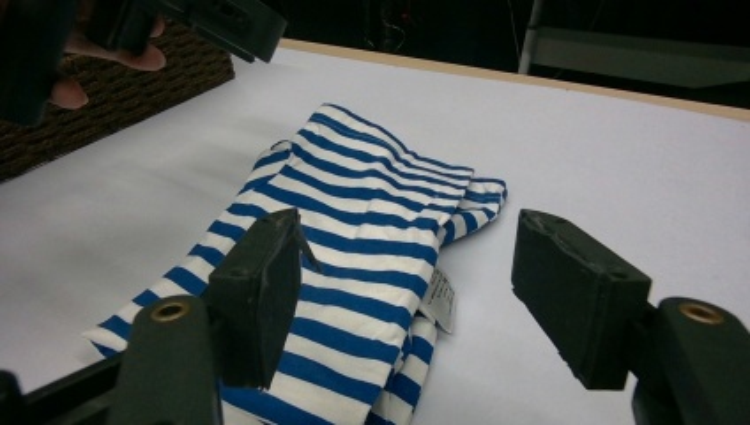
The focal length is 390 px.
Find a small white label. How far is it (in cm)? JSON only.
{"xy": [439, 298], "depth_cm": 19.0}
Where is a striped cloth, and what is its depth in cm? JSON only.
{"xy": [372, 231], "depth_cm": 21.2}
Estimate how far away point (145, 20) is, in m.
0.196
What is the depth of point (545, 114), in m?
0.367
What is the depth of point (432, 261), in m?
0.192
